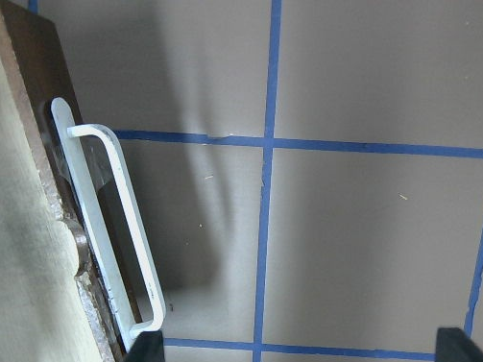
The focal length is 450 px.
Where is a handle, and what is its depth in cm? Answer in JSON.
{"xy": [70, 132], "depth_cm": 31.0}
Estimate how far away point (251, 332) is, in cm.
52.0
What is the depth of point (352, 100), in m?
0.448
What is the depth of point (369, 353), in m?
0.521
